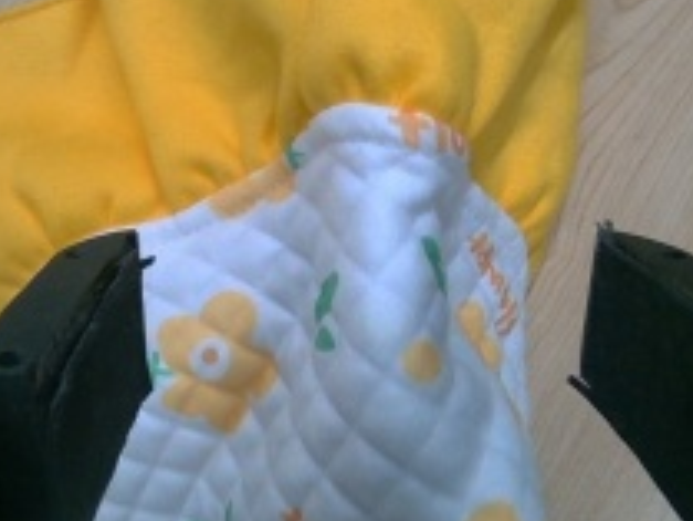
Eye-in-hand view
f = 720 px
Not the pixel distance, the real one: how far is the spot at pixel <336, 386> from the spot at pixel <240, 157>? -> 0.065 meters
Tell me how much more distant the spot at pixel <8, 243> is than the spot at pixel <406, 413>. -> 0.042 meters
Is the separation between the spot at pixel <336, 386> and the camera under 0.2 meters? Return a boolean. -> True
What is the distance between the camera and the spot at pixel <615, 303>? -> 0.100 meters
